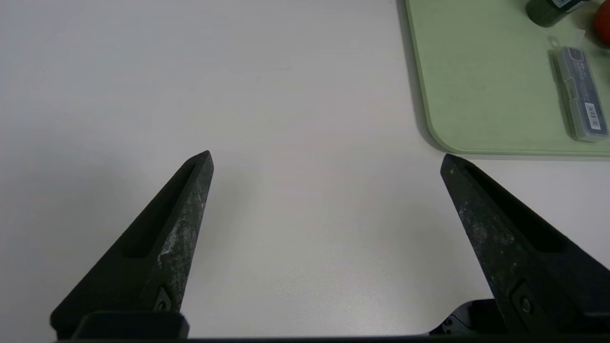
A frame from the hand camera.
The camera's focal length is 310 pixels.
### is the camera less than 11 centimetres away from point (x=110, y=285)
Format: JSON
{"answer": true}

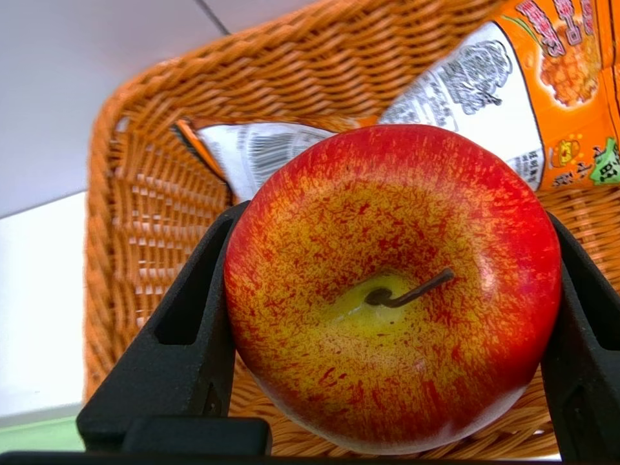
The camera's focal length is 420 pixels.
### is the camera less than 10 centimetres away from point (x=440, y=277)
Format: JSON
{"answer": true}

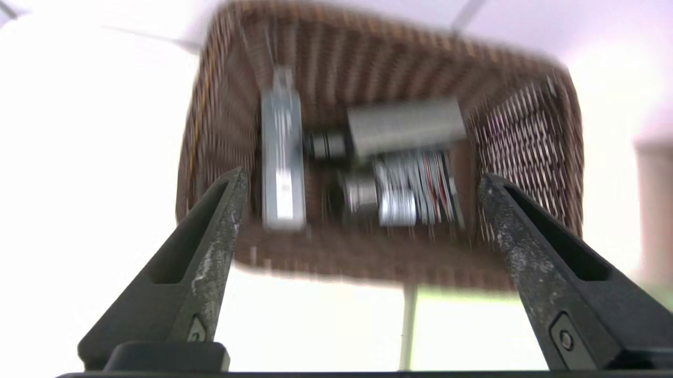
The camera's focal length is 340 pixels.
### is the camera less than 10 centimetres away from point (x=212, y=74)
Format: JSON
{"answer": false}

